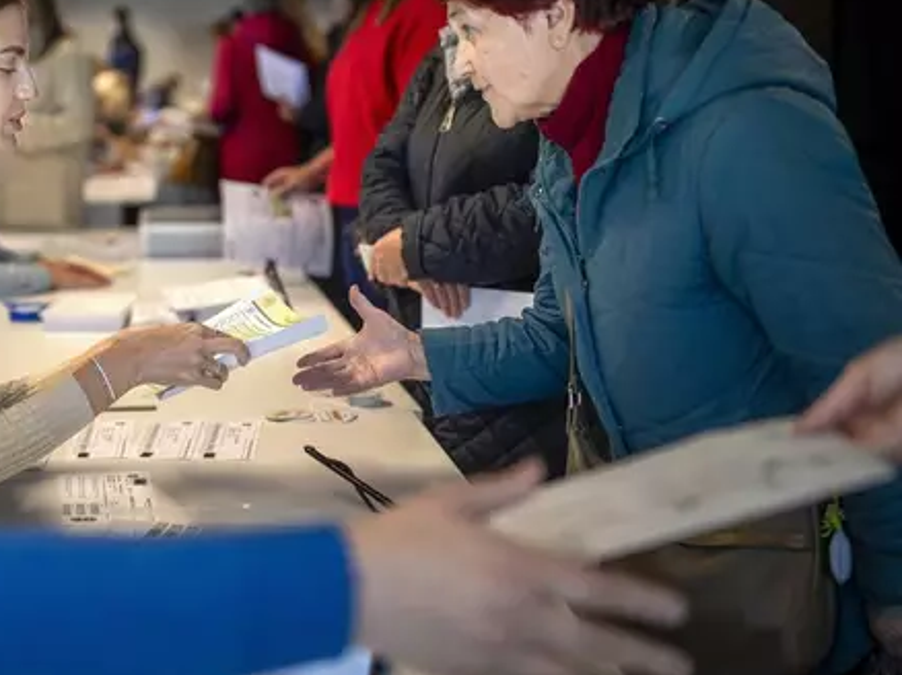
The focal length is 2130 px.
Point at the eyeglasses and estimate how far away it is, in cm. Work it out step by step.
Location: (353, 480)
Edges: (305, 445), (390, 507)
Apparent span = √((390 - 305)² + (507 - 445)²) = 105 px
Real span ≈ 14.2 cm
Distance = focal length × real span / apparent span = 2130 × 14.2 / 105 = 288.1 cm
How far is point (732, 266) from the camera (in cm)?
241.8
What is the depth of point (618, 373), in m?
2.547
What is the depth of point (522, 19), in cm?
269.0
